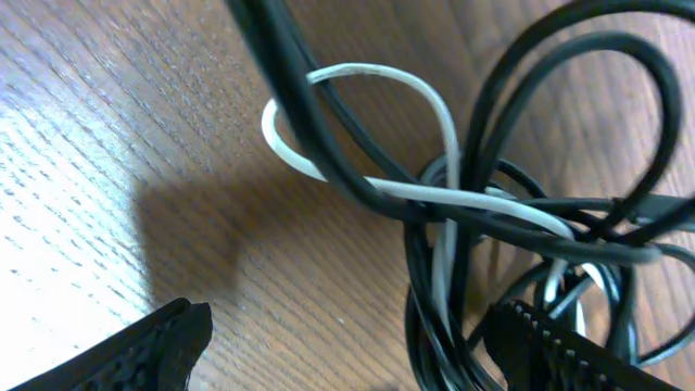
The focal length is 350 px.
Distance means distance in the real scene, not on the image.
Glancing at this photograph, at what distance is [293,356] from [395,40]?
116 mm

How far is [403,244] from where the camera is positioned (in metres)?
0.13

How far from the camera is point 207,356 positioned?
116 millimetres

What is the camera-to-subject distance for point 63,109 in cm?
8.8

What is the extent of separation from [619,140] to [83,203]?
0.709 ft

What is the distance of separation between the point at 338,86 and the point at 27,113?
0.08m

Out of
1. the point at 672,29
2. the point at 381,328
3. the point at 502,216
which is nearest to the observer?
the point at 502,216

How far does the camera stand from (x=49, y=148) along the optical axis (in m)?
0.09

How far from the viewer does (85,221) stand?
95 millimetres

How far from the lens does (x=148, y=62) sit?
92mm

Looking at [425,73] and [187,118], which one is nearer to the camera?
[187,118]

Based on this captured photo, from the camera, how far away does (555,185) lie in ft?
0.52

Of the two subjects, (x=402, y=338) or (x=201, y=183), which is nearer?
(x=201, y=183)

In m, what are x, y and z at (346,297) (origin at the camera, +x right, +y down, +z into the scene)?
(-0.001, 0.037, 0.131)

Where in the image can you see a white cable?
(369,71)

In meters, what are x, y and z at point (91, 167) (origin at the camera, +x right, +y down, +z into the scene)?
(-0.069, -0.008, 0.093)

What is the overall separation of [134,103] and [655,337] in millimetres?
303

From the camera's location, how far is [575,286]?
0.12 metres
